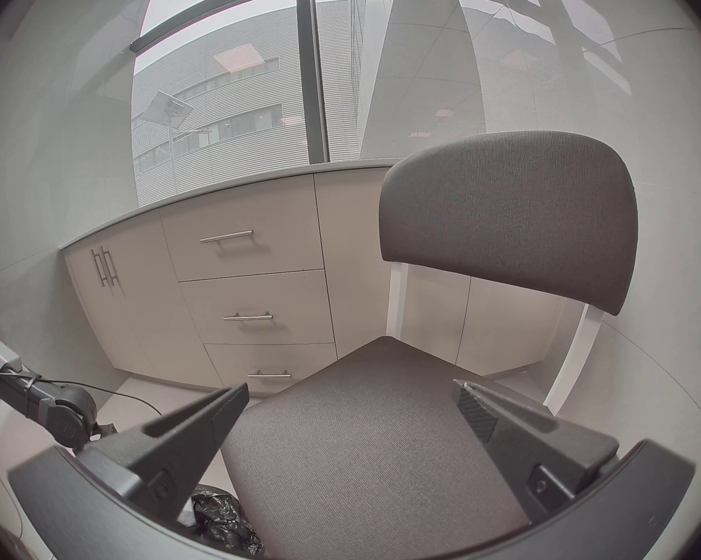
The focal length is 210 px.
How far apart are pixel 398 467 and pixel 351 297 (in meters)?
0.40

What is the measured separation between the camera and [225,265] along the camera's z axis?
508 millimetres

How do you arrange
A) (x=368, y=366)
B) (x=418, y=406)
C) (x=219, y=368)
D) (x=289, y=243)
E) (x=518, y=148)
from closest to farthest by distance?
(x=518, y=148) → (x=418, y=406) → (x=368, y=366) → (x=289, y=243) → (x=219, y=368)

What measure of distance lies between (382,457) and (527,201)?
346 millimetres

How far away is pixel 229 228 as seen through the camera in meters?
0.47

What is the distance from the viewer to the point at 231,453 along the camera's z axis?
204 mm

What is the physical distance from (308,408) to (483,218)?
35.7 centimetres

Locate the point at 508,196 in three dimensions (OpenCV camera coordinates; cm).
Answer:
(19.7, -10.4, 21.9)

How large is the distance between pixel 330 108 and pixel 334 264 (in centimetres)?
72.7

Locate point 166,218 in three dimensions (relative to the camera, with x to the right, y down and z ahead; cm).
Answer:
(-50.1, -16.6, 45.5)

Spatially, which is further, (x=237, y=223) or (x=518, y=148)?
(x=237, y=223)

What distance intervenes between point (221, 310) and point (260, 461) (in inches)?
18.53

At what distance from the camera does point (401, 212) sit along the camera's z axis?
0.35 m

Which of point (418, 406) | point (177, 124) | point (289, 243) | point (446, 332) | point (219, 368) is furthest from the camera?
point (177, 124)

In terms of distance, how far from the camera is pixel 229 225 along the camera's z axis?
1.540 ft

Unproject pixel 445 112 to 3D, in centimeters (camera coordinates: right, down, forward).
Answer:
(41.9, -72.7, 73.8)

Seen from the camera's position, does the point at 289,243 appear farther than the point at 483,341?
No

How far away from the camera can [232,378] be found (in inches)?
26.43

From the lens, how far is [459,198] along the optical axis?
0.27 metres

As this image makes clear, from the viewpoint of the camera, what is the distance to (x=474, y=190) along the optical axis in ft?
0.82

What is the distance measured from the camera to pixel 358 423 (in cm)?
25.0

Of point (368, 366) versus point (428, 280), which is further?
point (428, 280)

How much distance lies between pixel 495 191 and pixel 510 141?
0.231ft
